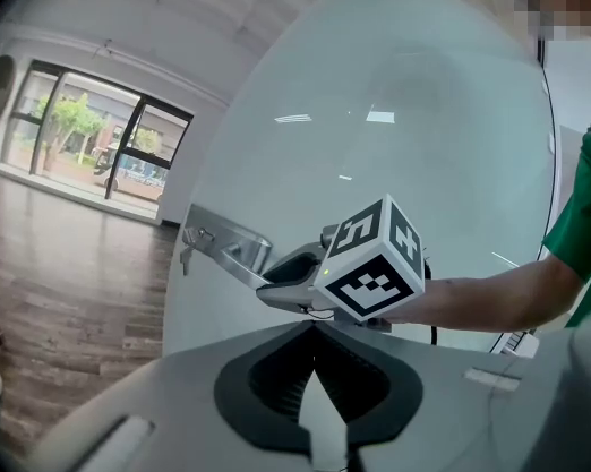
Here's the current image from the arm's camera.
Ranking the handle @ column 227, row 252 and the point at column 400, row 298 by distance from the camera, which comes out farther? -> the handle @ column 227, row 252
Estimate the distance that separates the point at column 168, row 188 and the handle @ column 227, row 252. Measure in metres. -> approx. 2.83 m
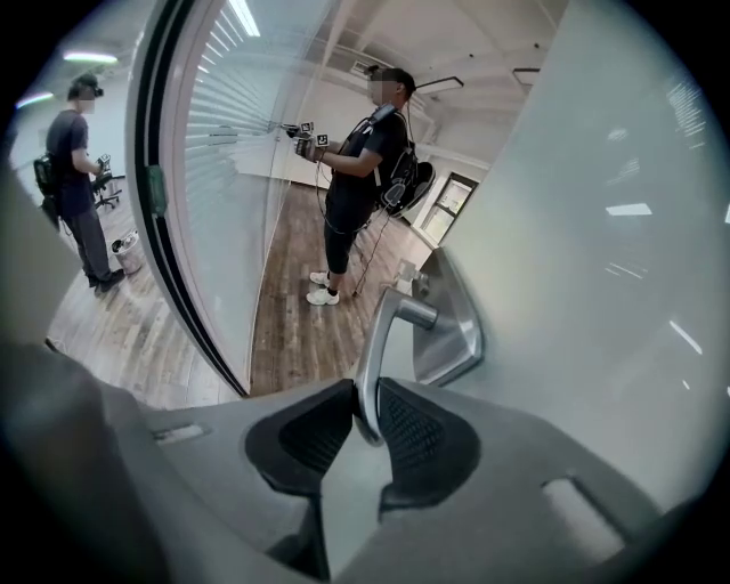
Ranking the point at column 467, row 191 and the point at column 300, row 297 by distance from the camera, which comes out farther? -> the point at column 467, row 191
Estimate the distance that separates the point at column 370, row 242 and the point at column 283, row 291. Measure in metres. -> approx. 1.73 m
